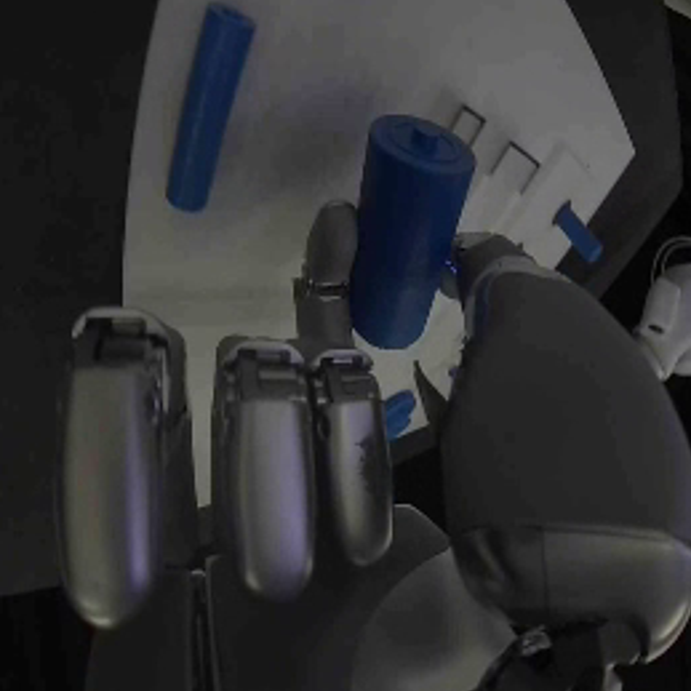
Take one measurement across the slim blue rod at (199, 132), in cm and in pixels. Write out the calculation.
Real size ≈ 5.0 cm
Endpoints: (179, 210), (232, 9)
Apparent size = sqrt((232 - 179)^2 + (210 - 9)^2) = 208 px
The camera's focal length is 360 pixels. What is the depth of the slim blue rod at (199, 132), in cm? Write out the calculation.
Depth = focal length * real size / apparent size = 360 * 5.0 / 208 = 8.7 cm
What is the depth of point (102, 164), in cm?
9.2
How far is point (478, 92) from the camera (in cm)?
15.7
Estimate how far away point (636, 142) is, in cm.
30.1
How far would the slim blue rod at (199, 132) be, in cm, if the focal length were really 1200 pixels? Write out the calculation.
Depth = focal length * real size / apparent size = 1200 * 5.0 / 208 = 28.8 cm
